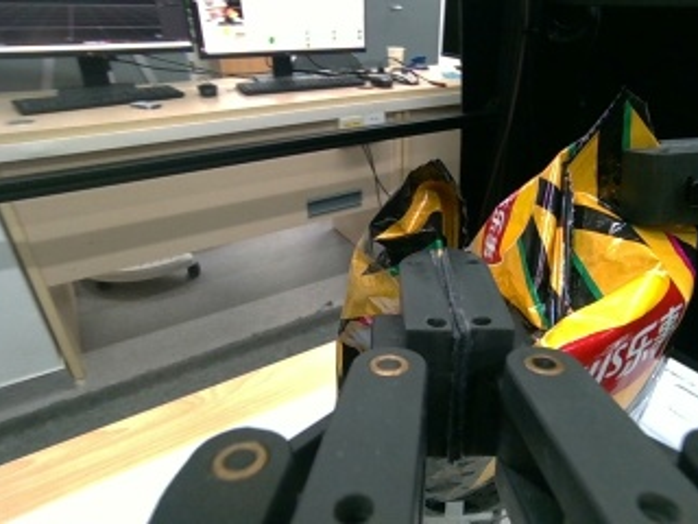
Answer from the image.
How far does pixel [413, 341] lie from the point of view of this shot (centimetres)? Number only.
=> 8
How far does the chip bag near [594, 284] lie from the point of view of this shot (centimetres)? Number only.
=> 15
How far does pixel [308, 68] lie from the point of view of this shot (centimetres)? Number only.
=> 190
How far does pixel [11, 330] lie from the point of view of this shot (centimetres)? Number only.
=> 133
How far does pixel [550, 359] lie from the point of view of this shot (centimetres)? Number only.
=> 7
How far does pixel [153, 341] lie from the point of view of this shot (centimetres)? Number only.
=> 163
